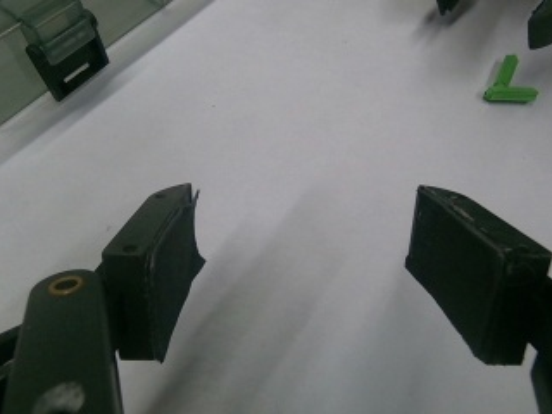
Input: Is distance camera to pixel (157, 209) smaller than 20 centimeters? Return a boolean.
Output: true
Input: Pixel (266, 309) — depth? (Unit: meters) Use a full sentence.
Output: From where the picture was taken, pixel (266, 309) is about 0.125 meters away.
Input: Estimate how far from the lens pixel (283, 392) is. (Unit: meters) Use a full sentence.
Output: Relative to the camera, pixel (283, 392) sits at a depth of 0.114 meters.
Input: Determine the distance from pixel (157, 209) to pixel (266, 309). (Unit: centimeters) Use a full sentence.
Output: Between pixel (157, 209) and pixel (266, 309), the distance is 5.8 centimeters.
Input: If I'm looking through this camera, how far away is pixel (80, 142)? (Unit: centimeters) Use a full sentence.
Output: In camera coordinates, pixel (80, 142) has a depth of 14.2 centimeters.
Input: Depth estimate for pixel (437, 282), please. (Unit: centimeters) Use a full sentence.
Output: The depth of pixel (437, 282) is 8.8 centimeters.
